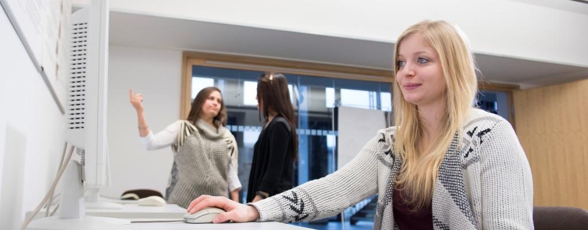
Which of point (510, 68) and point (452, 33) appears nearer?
point (452, 33)

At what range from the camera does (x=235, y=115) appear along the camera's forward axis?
4652mm

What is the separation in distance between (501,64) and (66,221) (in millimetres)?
4553

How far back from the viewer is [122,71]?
13.9ft

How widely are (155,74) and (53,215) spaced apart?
329cm

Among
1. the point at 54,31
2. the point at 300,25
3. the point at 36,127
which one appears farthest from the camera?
the point at 300,25

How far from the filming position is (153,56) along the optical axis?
4.35 meters

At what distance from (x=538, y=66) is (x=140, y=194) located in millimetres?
3800

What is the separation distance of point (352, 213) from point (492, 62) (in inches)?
76.5

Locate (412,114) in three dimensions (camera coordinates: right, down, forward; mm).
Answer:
(314, -2, 1365)

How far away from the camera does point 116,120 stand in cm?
420

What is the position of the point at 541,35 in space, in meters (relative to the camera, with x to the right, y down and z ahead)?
(2.42, -0.78, 5.03)

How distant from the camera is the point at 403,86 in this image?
133cm

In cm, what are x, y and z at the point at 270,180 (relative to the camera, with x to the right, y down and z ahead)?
(-11, 30, 233)

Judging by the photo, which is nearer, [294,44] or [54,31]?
[54,31]

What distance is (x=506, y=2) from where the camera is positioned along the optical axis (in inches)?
196

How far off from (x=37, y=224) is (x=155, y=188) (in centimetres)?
338

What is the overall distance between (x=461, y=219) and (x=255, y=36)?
310 cm

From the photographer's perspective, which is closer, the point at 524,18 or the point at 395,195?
the point at 395,195

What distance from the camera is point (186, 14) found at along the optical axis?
3920mm

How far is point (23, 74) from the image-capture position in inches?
50.9

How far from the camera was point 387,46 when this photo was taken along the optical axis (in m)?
4.25

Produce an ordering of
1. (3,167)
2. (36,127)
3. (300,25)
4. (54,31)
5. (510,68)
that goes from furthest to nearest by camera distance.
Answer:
(510,68)
(300,25)
(54,31)
(36,127)
(3,167)
